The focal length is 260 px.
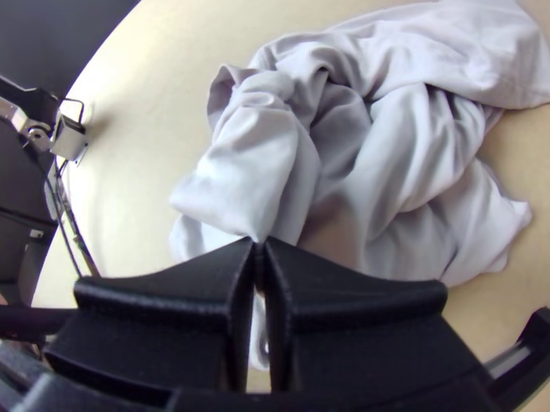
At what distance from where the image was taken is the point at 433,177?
135 millimetres

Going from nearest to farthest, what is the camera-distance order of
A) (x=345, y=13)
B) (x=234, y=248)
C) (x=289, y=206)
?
(x=234, y=248), (x=289, y=206), (x=345, y=13)

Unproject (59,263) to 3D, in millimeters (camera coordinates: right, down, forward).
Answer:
(-380, 119, 345)

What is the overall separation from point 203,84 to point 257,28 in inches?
4.13

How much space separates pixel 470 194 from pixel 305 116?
0.421 feet

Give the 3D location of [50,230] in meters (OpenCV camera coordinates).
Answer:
(-1.179, 0.174, 1.010)

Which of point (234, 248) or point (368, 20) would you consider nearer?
point (234, 248)

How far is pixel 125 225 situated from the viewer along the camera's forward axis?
294 mm

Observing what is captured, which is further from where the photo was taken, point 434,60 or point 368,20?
point 368,20

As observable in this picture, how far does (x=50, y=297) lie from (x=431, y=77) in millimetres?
639

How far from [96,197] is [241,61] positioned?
289 millimetres

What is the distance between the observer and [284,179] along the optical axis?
0.368ft

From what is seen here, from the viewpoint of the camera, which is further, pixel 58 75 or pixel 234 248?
pixel 58 75

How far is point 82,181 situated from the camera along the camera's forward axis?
357 millimetres

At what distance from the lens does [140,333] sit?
36mm

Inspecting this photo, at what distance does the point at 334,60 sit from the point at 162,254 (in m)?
0.251

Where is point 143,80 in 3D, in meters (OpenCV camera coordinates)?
(-0.213, -0.199, 0.350)

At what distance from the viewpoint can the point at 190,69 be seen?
1.022ft

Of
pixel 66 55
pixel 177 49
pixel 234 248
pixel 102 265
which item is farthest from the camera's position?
pixel 66 55

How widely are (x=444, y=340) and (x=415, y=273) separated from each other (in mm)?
128

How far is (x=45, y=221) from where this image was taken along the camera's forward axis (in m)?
0.988

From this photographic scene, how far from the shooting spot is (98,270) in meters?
0.300

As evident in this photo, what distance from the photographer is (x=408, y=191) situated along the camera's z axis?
134 mm
